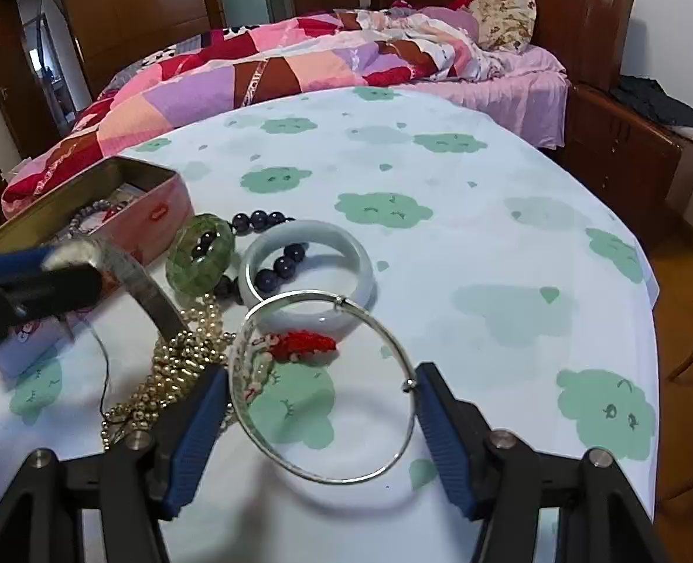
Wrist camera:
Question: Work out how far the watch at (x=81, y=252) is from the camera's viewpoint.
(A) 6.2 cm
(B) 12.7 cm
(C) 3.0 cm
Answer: (B)

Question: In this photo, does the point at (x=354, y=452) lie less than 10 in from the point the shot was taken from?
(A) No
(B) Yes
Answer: (B)

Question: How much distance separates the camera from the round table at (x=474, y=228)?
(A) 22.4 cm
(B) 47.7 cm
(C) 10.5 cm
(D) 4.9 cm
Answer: (A)

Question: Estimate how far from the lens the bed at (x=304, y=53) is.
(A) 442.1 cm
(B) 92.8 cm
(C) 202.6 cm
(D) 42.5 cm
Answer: (B)

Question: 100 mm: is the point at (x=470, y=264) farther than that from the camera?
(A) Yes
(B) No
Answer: (A)

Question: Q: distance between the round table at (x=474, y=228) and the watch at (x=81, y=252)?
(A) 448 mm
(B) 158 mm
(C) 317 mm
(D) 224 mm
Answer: (D)

